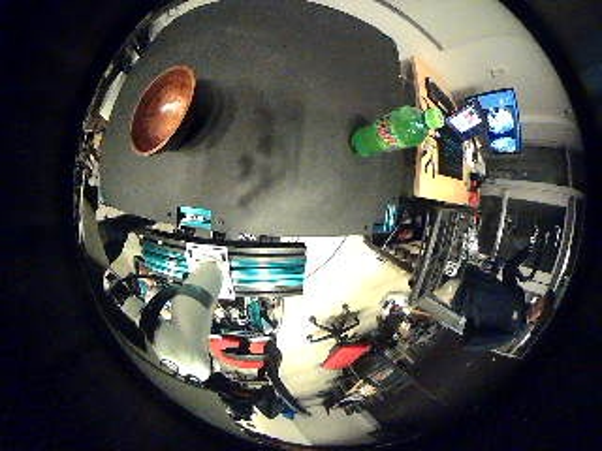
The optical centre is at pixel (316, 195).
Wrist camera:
Is the table at [281, 113] further back in the scene than the green bottle at [394, 130]? True or false?
True

Does the gap between the lens and the pale floor at [358, 271] exceed 20 inches? True or false?
True

Looking at this photo, is the surface at [241, 111] or the surface at [433, 194] farther from where the picture was taken?
The surface at [433, 194]

For this image, determine the depth of the surface at [254, 141]. [inches] Don't use digits.
Eleven inches

I'd like the distance from the camera to the surface at [343, 284]. [inches] Don't use digits.
Fifty-four inches

